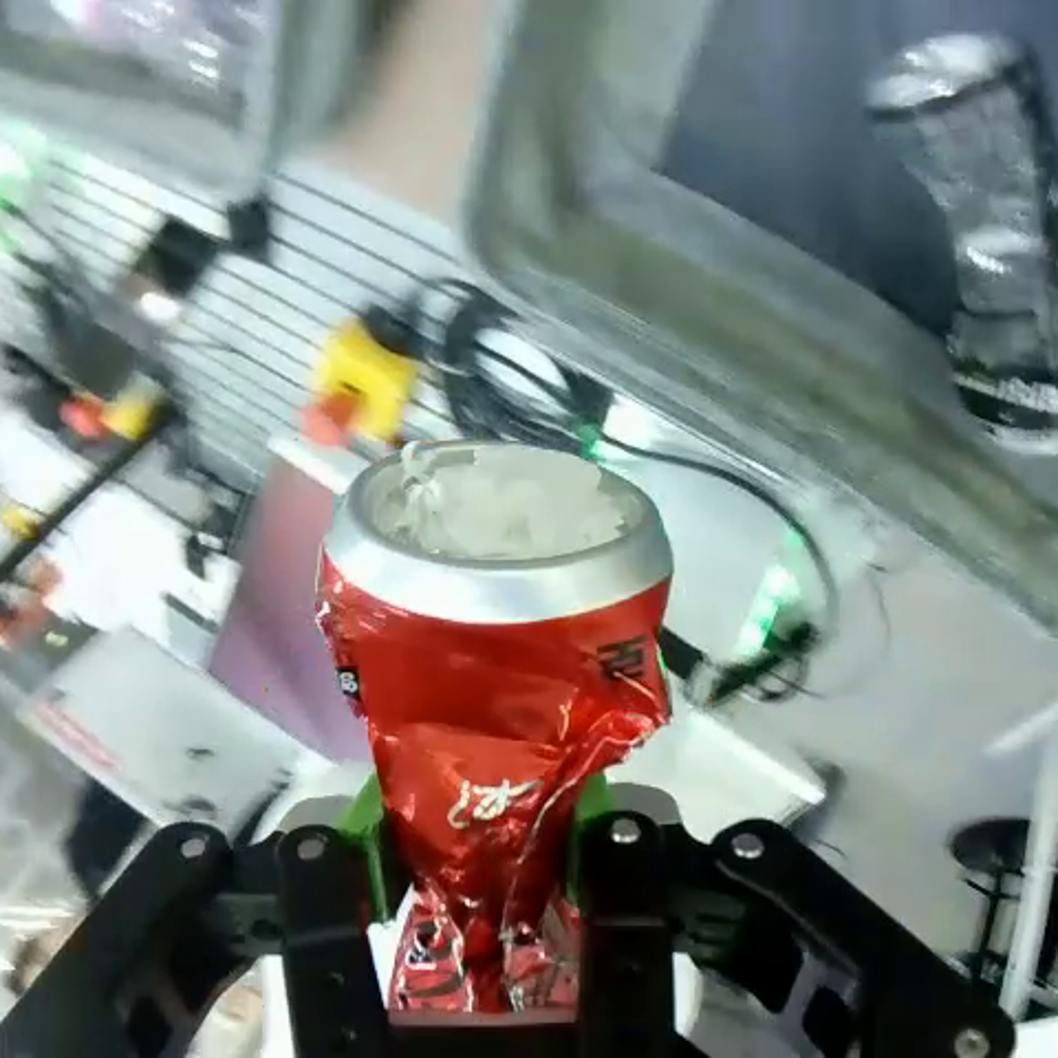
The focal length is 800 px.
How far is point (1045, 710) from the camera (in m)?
1.310
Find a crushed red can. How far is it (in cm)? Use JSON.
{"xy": [492, 715], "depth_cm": 10.6}
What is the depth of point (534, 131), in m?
0.245
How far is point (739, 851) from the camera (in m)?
0.098
